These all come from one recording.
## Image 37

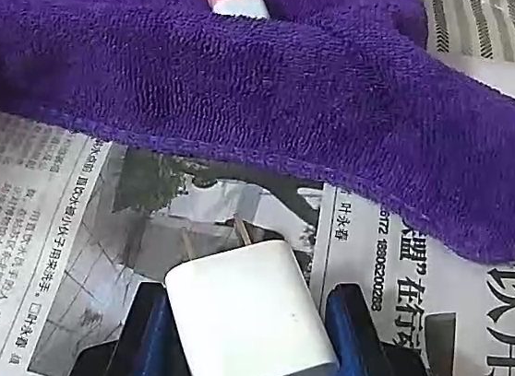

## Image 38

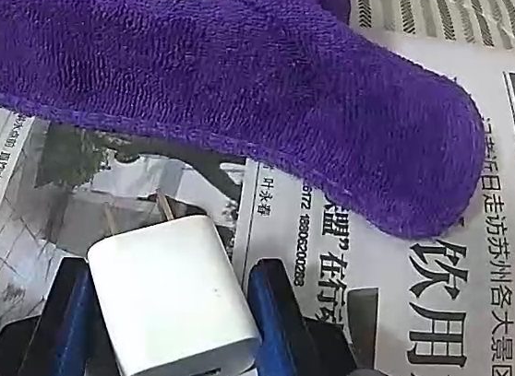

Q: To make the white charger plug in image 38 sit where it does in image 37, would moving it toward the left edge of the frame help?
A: no
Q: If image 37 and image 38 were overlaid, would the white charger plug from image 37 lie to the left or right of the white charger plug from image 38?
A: right
